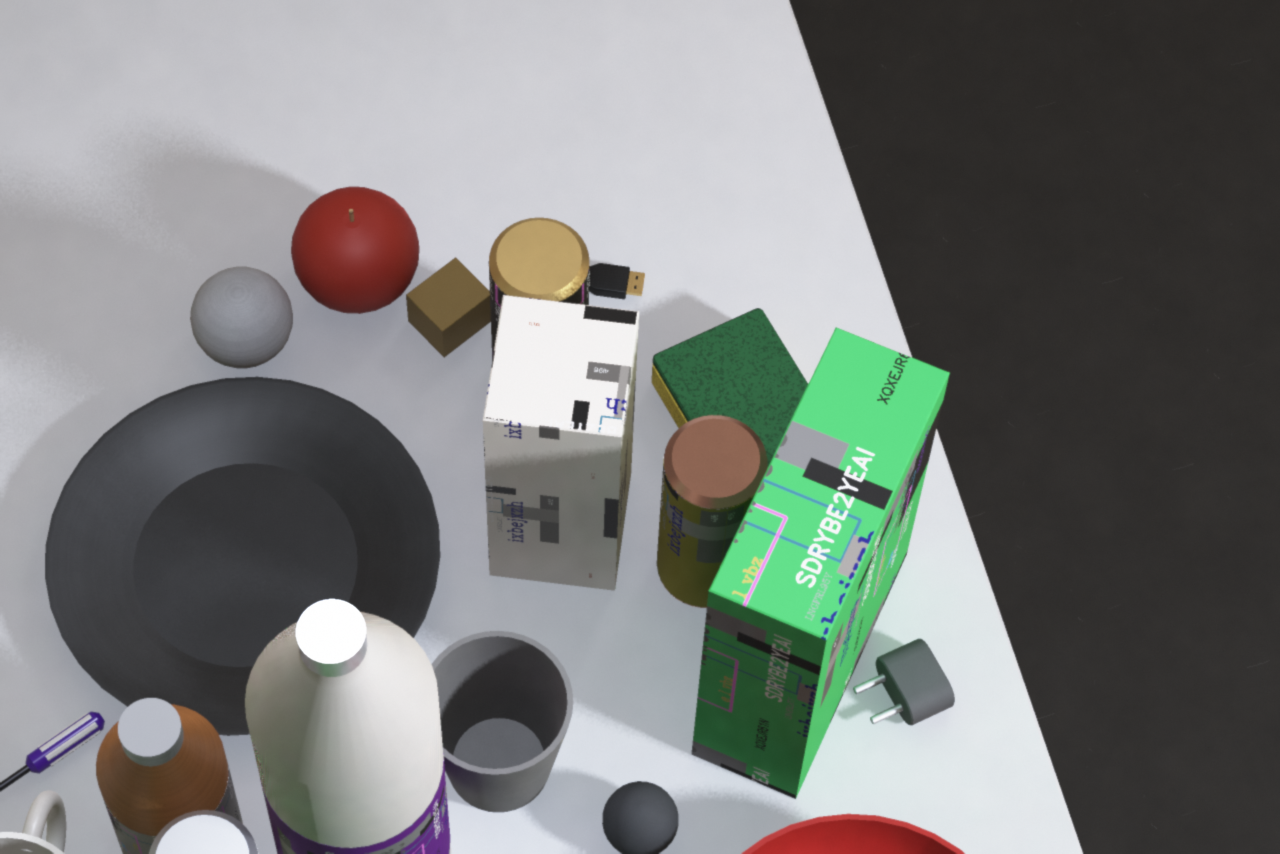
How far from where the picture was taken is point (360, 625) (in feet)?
4.582

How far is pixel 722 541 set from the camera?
5.457ft

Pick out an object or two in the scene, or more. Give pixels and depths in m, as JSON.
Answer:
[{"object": "box", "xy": [814, 561], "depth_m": 1.521}, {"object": "ball", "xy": [640, 818], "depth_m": 1.647}]

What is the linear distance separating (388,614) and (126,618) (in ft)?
0.462

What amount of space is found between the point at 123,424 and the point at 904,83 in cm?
110.8

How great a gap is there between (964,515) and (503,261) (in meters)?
0.299

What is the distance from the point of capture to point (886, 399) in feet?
5.120

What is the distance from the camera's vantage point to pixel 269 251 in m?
1.837

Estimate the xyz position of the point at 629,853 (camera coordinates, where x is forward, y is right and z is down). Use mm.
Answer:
(1657, -5, 220)

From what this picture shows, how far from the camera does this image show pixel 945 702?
5.586 feet

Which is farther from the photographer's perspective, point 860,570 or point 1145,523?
point 1145,523

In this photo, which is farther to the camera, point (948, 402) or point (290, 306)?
point (948, 402)

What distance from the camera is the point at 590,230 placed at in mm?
1849

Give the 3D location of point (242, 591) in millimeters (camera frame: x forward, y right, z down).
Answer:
(1737, -215, 89)

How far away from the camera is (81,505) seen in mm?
1744

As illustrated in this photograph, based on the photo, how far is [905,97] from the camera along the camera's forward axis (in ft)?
8.855

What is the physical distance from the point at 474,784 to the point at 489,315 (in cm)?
30.3
